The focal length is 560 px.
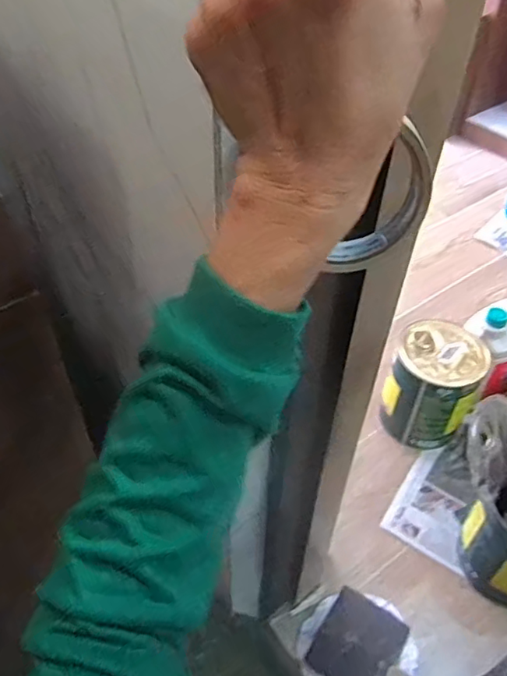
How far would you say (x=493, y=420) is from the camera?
836 millimetres

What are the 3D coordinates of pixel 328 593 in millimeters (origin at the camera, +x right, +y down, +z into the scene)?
(123, 422, 931)

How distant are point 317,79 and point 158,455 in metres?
0.17

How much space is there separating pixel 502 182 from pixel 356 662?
4.740ft

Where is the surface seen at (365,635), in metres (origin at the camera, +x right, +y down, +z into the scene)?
(0.174, 0.461, 0.878)

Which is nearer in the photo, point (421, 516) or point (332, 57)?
point (332, 57)

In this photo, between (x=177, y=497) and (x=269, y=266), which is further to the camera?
(x=177, y=497)

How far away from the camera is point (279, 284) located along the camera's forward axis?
0.23m

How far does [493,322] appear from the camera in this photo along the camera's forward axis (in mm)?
1043

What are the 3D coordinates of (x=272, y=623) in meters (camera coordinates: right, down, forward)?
(0.030, 0.456, 0.899)

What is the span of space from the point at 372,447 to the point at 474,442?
33.8 centimetres

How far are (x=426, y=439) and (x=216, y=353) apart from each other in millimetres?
968

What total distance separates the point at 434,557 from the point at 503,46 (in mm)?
1611

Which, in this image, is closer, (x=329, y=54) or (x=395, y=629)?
(x=329, y=54)

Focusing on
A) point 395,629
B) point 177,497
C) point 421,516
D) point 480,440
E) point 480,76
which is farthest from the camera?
point 480,76

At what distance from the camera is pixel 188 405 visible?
0.25 meters

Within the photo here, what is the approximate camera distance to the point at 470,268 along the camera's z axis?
1575 millimetres

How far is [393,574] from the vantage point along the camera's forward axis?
3.113 ft

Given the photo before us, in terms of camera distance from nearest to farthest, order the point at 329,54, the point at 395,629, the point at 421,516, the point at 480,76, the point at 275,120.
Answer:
the point at 329,54, the point at 275,120, the point at 395,629, the point at 421,516, the point at 480,76

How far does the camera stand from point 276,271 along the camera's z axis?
23.2cm

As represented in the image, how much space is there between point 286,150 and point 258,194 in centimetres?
2.3

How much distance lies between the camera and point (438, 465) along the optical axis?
42.68 inches

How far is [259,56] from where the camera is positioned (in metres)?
0.20
